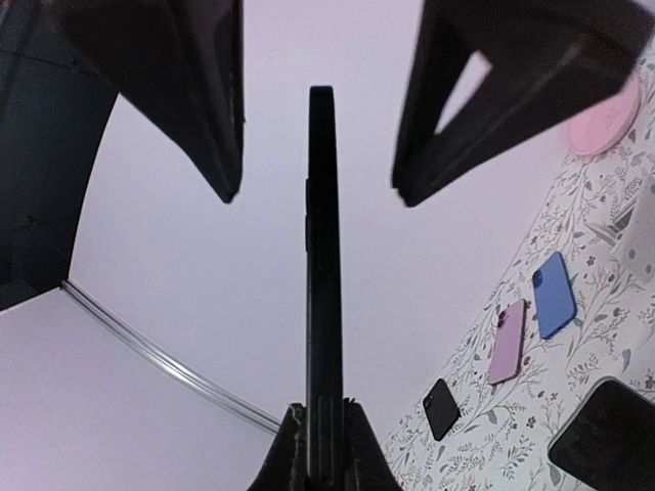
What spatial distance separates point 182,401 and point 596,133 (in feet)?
3.33

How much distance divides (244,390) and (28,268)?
2.79 metres

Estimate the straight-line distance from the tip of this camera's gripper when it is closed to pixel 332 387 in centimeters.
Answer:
3.3

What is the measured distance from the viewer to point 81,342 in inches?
26.45

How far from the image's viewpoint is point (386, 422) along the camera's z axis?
736 mm

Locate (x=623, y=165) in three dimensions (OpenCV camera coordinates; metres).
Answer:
(0.452, -0.114, 0.385)

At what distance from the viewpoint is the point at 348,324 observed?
0.71 meters

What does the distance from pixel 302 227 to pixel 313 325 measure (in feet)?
2.03

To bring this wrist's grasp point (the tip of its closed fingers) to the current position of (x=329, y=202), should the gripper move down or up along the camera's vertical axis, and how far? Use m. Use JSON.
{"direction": "up", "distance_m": 0.061}

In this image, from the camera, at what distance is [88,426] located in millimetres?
501

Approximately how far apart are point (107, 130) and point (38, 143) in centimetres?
223.8

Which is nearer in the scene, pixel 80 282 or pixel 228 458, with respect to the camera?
pixel 228 458

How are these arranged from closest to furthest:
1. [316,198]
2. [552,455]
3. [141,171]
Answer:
[316,198] → [552,455] → [141,171]

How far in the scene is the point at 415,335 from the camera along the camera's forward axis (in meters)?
0.69

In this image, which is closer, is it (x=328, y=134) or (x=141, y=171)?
(x=328, y=134)

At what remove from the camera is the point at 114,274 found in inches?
30.69

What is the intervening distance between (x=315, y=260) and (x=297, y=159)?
2.018ft

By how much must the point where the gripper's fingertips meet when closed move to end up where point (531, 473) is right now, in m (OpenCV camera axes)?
(0.241, 0.219, 0.200)

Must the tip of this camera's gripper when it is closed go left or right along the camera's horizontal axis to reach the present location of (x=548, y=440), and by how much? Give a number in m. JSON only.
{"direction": "right", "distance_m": 0.261}

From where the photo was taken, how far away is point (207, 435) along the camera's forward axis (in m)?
0.65

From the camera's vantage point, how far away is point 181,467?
1.774ft

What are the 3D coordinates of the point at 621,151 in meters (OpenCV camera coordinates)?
(0.466, -0.139, 0.398)

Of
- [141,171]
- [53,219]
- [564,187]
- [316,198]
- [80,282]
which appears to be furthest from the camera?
[53,219]

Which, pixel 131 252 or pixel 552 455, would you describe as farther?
pixel 131 252

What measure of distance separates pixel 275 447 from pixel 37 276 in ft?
11.18

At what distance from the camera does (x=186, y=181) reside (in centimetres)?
70.5

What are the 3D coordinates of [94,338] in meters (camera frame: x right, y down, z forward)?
(-0.566, 0.241, 0.711)
